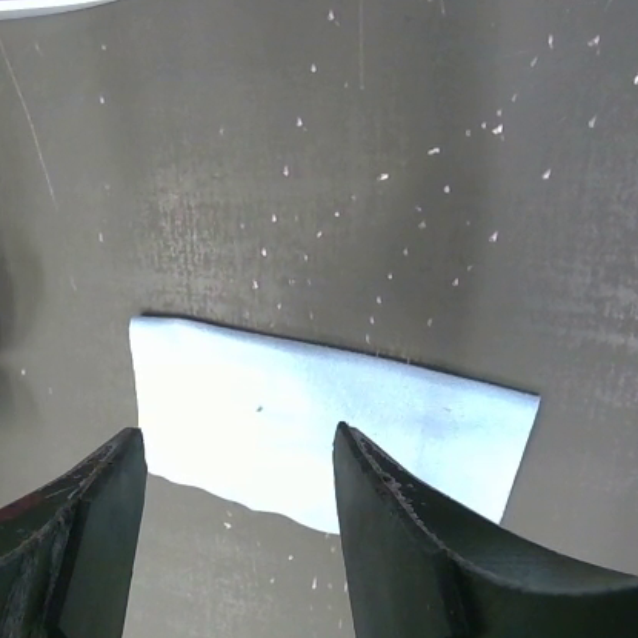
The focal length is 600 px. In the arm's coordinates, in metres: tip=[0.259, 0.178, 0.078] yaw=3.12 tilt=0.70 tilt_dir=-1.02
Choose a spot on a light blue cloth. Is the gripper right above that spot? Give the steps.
Light blue cloth: at (243, 409)
Going straight down, the gripper lands at: (321, 364)
Gap right in the picture ≈ -0.030 m
Gap up in the picture ≈ -0.022 m
Picture right, in the arm's axes = (cos(yaw), sin(yaw)) = (cos(3.12), sin(3.12)) = (-1.000, 0.022)
Picture up, in the arm's axes = (-sin(yaw), cos(yaw)) = (-0.022, -1.000)
Move = gap right * picture right + gap up * picture up = -0.030 * (-1.000, 0.022) + (-0.022) * (-0.022, -1.000) = (0.030, 0.021) m
New position = tip + move = (0.259, 0.178) + (0.030, 0.021) = (0.289, 0.199) m
Length of the move = sqrt(0.030^2 + 0.021^2) = 0.037 m
Lined up (within 0.02 m)? 0.037 >= 0.02, so no
